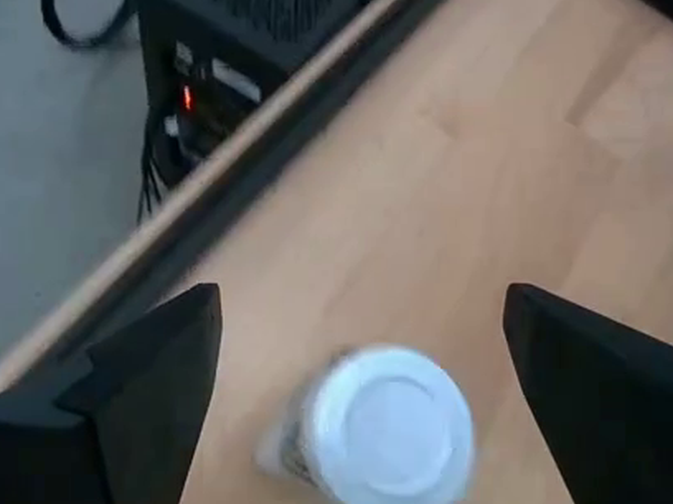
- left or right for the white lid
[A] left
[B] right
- B
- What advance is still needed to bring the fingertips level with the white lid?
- 0.6 in
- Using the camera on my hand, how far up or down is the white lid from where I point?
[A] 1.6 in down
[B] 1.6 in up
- A
